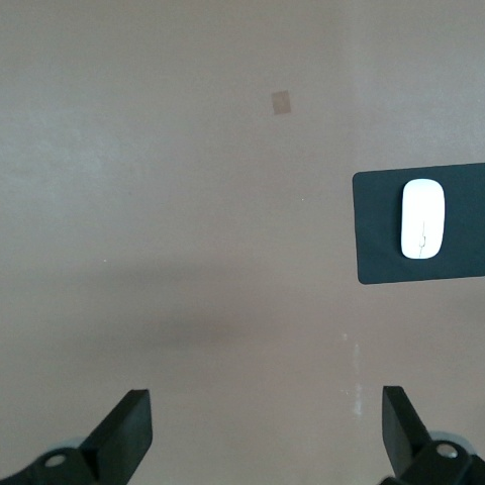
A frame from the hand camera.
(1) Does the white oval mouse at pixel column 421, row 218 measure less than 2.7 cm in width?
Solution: no
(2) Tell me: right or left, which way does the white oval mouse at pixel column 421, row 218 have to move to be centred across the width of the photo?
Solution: left
